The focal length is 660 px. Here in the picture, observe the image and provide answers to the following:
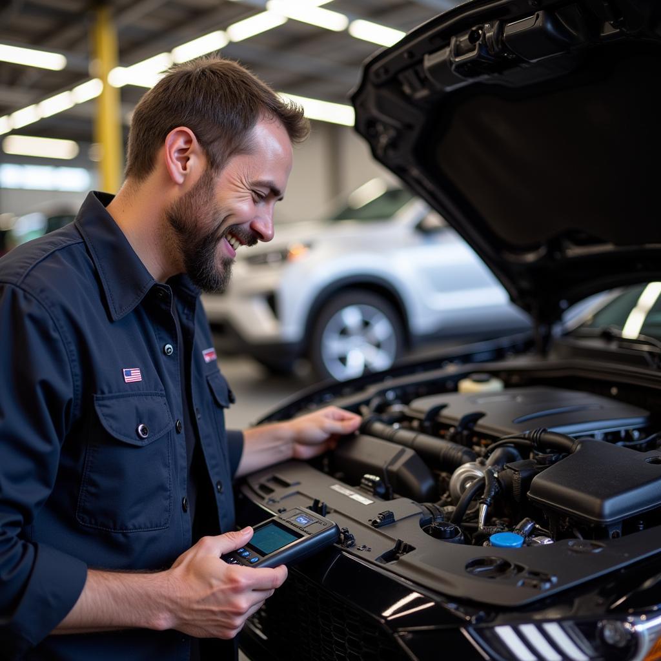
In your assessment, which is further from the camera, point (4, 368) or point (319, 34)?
point (319, 34)

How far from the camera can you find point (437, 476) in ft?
5.04

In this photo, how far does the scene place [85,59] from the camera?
28.8 feet

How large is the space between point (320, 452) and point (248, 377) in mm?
3800

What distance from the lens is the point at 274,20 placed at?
7531mm

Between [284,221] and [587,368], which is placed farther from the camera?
[284,221]

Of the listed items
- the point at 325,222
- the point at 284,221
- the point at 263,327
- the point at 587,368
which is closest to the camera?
the point at 587,368

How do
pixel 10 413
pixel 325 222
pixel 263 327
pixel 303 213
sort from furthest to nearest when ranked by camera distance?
1. pixel 303 213
2. pixel 325 222
3. pixel 263 327
4. pixel 10 413

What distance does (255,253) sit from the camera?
4578mm

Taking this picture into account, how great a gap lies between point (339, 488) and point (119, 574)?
1.76 ft

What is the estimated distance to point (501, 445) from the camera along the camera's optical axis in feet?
4.69

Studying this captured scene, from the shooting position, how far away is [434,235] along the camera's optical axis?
483 centimetres

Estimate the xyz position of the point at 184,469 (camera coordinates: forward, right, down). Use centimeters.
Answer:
(130, -29, 27)

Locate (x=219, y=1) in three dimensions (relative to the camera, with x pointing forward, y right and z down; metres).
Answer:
(7.32, -1.23, -3.62)

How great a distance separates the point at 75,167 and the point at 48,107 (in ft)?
21.2

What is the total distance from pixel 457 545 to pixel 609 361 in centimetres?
105

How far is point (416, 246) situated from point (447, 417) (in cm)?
322

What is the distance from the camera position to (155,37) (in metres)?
8.84

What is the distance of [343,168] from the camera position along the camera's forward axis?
14.5 meters

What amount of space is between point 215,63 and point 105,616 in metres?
1.09

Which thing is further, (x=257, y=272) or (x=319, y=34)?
(x=319, y=34)

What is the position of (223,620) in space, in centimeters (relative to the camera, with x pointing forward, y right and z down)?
(106, -17, 46)

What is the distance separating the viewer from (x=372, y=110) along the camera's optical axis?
1826 millimetres
